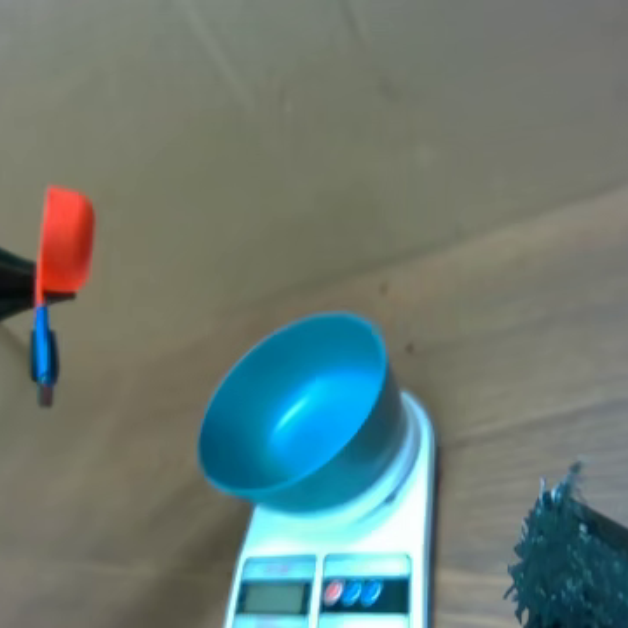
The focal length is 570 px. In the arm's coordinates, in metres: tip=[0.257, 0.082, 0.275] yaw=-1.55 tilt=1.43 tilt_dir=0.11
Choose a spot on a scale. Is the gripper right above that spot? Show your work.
Scale: at (332, 573)
Spot straight below the gripper: below the picture
Gap right in the picture ≈ -0.114 m
Gap up in the picture ≈ 0.166 m
Picture right, in the arm's axes = (cos(yaw), sin(yaw)) = (cos(-1.55), sin(-1.55)) = (0.021, -1.000)
Picture up, in the arm's axes = (-sin(yaw), cos(yaw)) = (1.000, 0.021)
Move = gap right * picture right + gap up * picture up = -0.114 * (0.021, -1.000) + 0.166 * (1.000, 0.021) = (0.164, 0.117) m
New position = tip + move = (0.257, 0.082) + (0.164, 0.117) = (0.421, 0.199) m
Distance to move = sqrt(0.164^2 + 0.117^2) = 0.201 m
Lined up (within 0.02 m)? 0.201 >= 0.02, so no
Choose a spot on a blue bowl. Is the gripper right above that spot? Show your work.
Blue bowl: at (300, 438)
Spot straight below the gripper: below the picture
Gap right in the picture ≈ -0.120 m
Gap up in the picture ≈ 0.281 m
Picture right, in the arm's axes = (cos(yaw), sin(yaw)) = (cos(-1.55), sin(-1.55)) = (0.021, -1.000)
Picture up, in the arm's axes = (-sin(yaw), cos(yaw)) = (1.000, 0.021)
Move = gap right * picture right + gap up * picture up = -0.120 * (0.021, -1.000) + 0.281 * (1.000, 0.021) = (0.278, 0.126) m
New position = tip + move = (0.257, 0.082) + (0.278, 0.126) = (0.535, 0.208) m
Distance to move = sqrt(0.278^2 + 0.126^2) = 0.305 m
Lined up (within 0.02 m)? 0.305 >= 0.02, so no
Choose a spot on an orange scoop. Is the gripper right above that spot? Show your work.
Orange scoop: at (68, 208)
Spot straight below the gripper: below the picture
Gap right in the picture ≈ -0.118 m
Gap up in the picture ≈ 0.244 m
Picture right, in the arm's axes = (cos(yaw), sin(yaw)) = (cos(-1.55), sin(-1.55)) = (0.021, -1.000)
Picture up, in the arm's axes = (-sin(yaw), cos(yaw)) = (1.000, 0.021)
Move = gap right * picture right + gap up * picture up = -0.118 * (0.021, -1.000) + 0.244 * (1.000, 0.021) = (0.242, 0.123) m
New position = tip + move = (0.257, 0.082) + (0.242, 0.123) = (0.499, 0.205) m
Distance to move = sqrt(0.242^2 + 0.123^2) = 0.271 m
Lined up (within 0.02 m)? 0.271 >= 0.02, so no
